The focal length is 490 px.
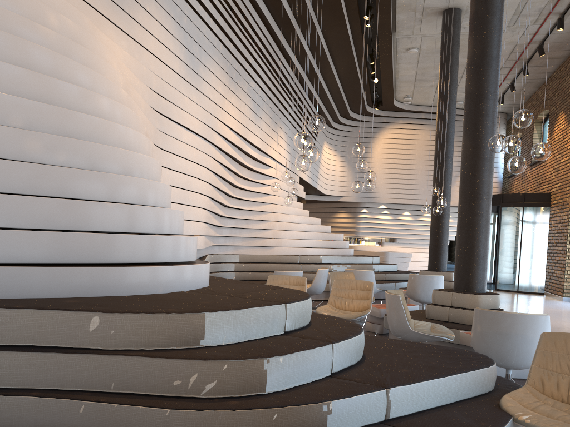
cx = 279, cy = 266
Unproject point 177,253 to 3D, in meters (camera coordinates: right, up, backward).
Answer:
(-0.66, 0.08, -3.19)

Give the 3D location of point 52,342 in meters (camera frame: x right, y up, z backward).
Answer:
(-1.01, -0.34, -2.20)

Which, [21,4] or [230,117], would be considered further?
[230,117]

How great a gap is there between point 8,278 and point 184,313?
92 cm

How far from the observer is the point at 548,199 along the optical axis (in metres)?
13.3

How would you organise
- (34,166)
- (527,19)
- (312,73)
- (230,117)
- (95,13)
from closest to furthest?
(34,166)
(95,13)
(230,117)
(527,19)
(312,73)

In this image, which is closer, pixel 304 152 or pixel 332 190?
pixel 304 152

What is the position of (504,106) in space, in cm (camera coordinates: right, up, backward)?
(781, 557, -1705)

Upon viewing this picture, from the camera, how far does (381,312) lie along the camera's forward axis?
6626 millimetres

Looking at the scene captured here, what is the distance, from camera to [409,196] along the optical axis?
18.0 m

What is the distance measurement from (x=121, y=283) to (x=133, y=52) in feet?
9.36

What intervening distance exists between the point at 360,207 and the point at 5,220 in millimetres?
16374

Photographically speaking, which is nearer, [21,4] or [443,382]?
[443,382]

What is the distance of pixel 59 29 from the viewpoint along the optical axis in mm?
3250

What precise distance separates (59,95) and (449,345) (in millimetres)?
4555

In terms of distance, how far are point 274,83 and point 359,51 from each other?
3614mm

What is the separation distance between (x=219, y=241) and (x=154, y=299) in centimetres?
694

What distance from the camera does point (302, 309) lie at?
2.86 meters

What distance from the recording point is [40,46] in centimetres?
287

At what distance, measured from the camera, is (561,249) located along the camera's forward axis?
12.2 meters

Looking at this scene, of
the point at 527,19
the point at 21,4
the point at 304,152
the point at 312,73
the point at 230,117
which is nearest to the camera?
the point at 21,4

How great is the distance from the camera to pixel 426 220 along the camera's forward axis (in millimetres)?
19054

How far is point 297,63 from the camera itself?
37.3 ft
